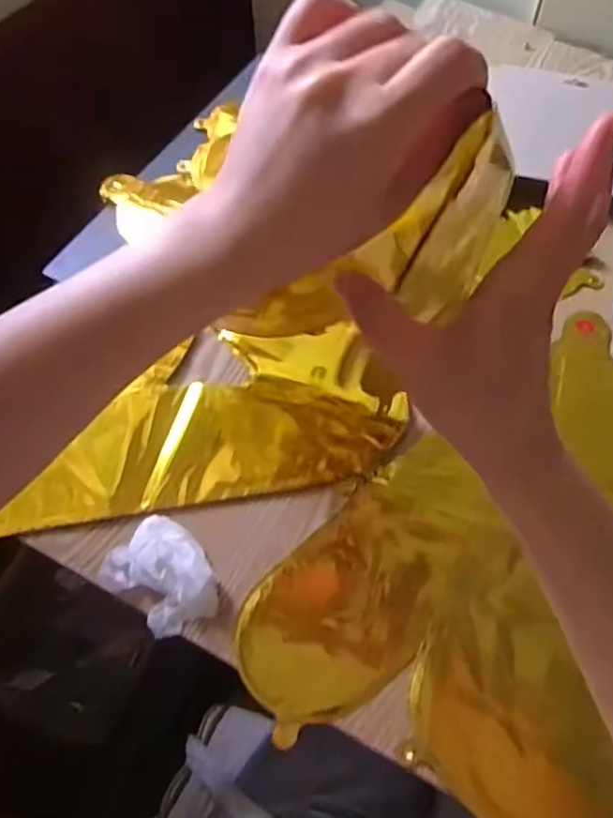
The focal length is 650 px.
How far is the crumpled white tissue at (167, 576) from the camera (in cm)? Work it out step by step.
Opposite edges: (133, 532), (214, 617)
True size ≈ 8.2 cm
Apparent size = √((214 - 133)² + (617 - 532)²) = 117 px
Depth = focal length × true size / apparent size = 650 × 8.2 / 117 = 45.6 cm
